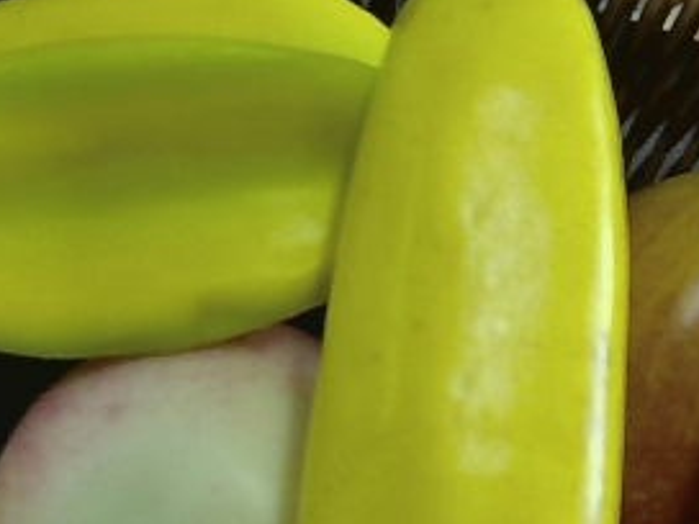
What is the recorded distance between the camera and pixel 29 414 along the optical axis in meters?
0.182

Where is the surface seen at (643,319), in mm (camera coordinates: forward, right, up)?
(185, 45, -9)

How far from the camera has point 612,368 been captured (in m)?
0.137

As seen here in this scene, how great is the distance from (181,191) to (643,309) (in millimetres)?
74

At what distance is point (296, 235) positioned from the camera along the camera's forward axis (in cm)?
17.7

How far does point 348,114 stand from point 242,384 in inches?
1.69

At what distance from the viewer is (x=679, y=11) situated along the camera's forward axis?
0.673 feet

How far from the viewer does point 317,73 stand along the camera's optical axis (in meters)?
0.176

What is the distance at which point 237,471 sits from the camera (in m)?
0.169

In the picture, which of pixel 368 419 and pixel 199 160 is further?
pixel 199 160

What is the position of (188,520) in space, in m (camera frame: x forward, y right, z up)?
(0.168, -0.023, -0.036)

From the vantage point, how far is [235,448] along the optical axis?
0.559 ft

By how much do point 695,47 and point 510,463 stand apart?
0.354ft

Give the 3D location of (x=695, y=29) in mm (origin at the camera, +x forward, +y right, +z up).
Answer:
(207, 60, 41)

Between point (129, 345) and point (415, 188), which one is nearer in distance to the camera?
point (415, 188)

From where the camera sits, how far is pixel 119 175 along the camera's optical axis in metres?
0.177

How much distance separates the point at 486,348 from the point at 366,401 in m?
0.015

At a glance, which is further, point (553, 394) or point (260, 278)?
point (260, 278)

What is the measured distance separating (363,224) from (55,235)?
2.31 inches

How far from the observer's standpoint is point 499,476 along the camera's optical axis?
0.430 ft

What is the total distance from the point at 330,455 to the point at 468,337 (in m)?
0.022
